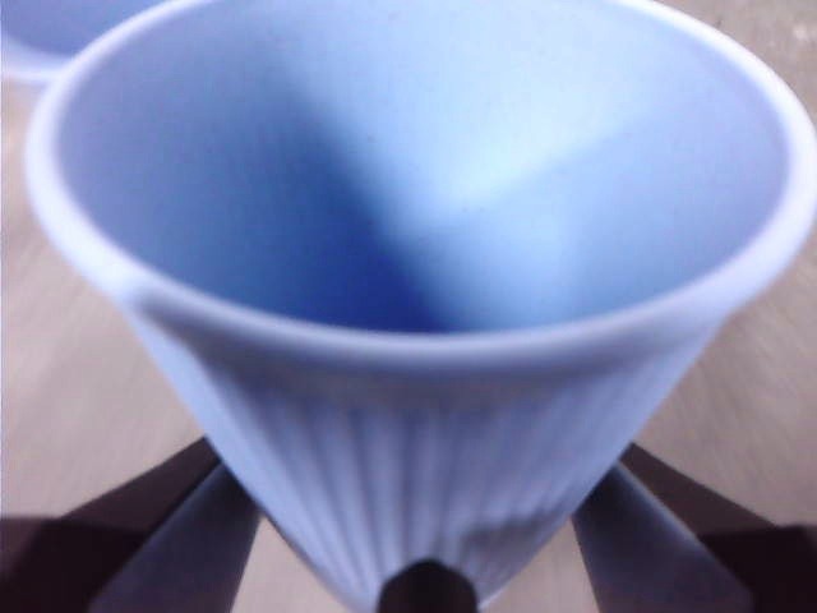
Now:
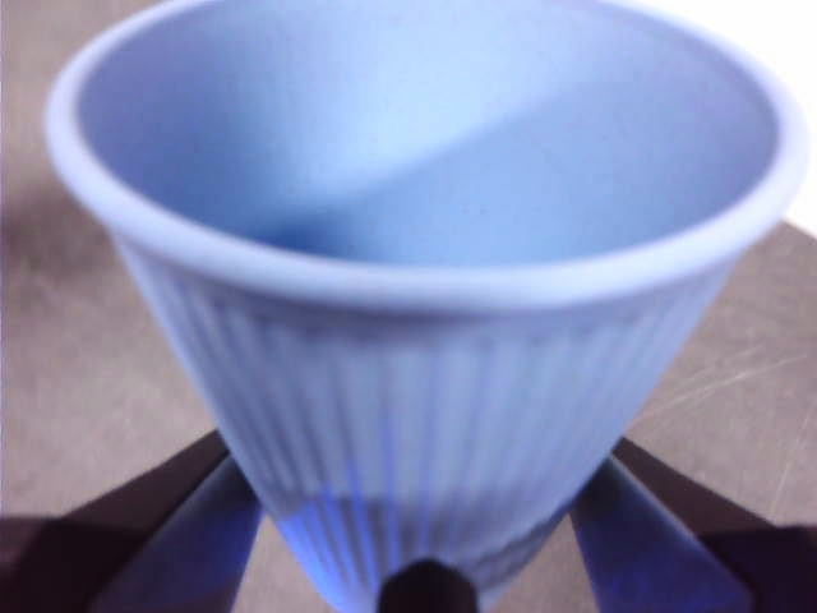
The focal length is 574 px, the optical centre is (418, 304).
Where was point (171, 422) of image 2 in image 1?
[53, 427]
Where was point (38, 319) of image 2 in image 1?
out of view
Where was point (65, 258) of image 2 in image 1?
out of view
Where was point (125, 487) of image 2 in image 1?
on the gripper
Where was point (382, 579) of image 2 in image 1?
on the gripper
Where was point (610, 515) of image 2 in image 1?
on the gripper
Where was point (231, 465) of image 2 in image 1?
on the gripper
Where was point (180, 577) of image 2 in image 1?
on the gripper
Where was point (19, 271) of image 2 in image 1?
out of view
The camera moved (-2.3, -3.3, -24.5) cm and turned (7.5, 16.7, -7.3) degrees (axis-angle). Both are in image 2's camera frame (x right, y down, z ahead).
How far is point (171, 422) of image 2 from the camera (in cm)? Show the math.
Match in image 1: (53, 427)
Lens distortion: small
Without the rotation = (53, 427) rotated by (-7.5, -16.7, 7.3) degrees = (-295, 481)
Parallax in x = -295 - 171 = -466 px
Pixels from centre = -295 - 418 = -713 px
Depth = (focal length * move right - pixels from centre * move ahead) / parallax = (574 * (-2.3) - (-713) * (-24.5)) / (-466) = (-1320.2 - 17468.5) / (-466) = -18788.7 / (-466) = 40.3 cm
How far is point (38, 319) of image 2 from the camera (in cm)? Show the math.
Match in image 1: out of view, so can't triangulate
Estimated depth ~ 41.9 cm
